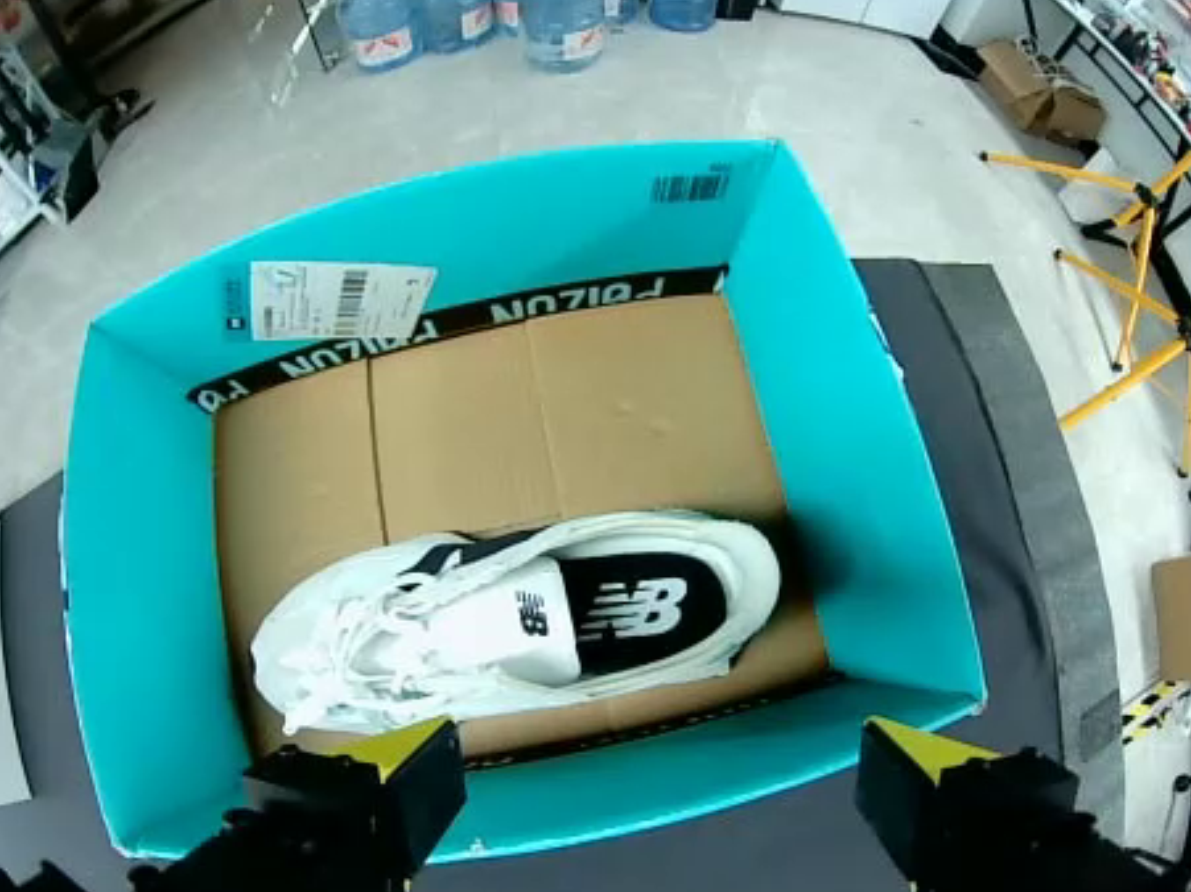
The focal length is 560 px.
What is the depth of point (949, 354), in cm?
40.0
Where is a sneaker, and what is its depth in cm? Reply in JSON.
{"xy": [613, 603], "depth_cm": 27.9}
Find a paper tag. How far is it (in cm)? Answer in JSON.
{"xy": [302, 299], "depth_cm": 24.7}
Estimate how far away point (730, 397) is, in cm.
35.8
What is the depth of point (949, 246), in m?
1.415
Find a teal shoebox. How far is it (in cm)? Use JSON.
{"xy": [526, 238], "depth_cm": 26.7}
